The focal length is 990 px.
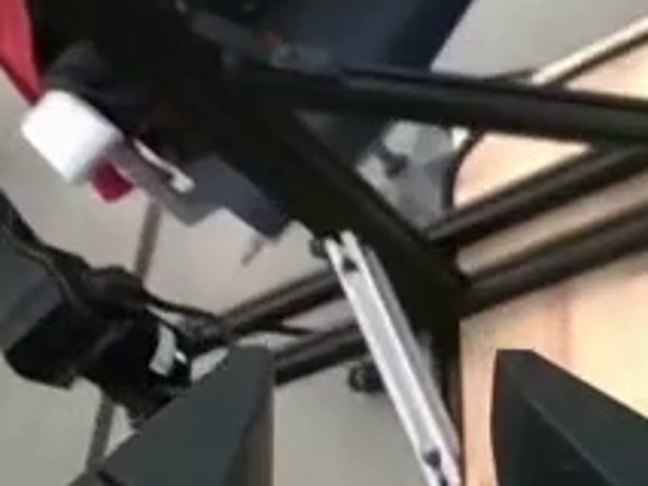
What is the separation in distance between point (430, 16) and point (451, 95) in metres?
0.928

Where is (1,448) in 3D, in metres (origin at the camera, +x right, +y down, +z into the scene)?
(-0.847, 0.537, 2.570)

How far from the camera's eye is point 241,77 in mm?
477

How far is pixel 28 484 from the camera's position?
2.377 metres

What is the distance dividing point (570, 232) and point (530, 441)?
1.664ft

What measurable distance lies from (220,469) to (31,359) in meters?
0.646

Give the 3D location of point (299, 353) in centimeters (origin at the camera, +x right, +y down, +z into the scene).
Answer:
(-1.7, 7.5, 67.2)

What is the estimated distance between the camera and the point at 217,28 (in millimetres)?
472

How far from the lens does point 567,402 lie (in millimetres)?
90

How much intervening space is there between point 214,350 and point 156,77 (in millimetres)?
309

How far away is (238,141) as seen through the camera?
505 mm

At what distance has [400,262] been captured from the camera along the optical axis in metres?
0.582

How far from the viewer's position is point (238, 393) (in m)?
0.092

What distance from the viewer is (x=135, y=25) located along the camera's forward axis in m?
0.454

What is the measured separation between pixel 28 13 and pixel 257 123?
111.3 centimetres

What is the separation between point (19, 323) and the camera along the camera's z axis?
2.215 feet

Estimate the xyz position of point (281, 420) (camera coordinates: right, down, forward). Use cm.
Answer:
(-8.4, 34.2, 191.5)
